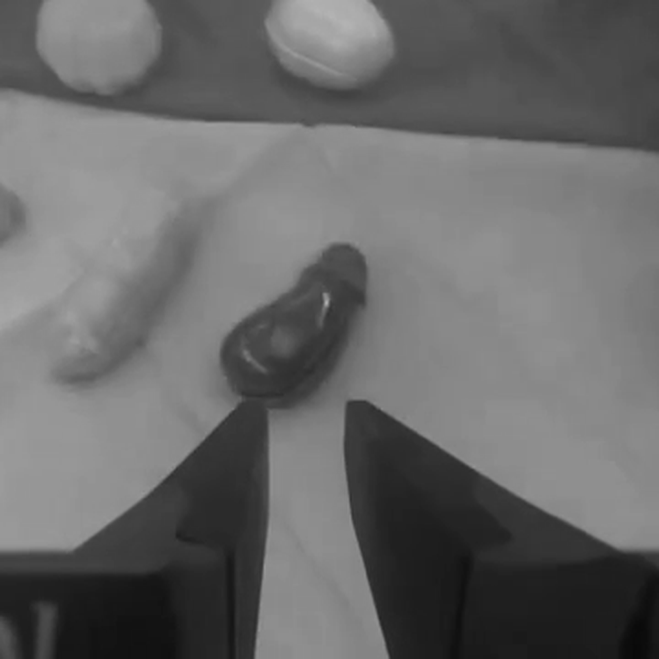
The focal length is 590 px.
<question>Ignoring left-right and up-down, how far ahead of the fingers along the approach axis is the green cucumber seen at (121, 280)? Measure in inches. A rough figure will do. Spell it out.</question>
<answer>five inches</answer>
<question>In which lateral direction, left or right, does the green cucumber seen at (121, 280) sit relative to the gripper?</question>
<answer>left</answer>
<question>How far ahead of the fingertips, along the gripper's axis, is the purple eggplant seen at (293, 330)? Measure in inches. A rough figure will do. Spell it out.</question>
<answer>four inches</answer>
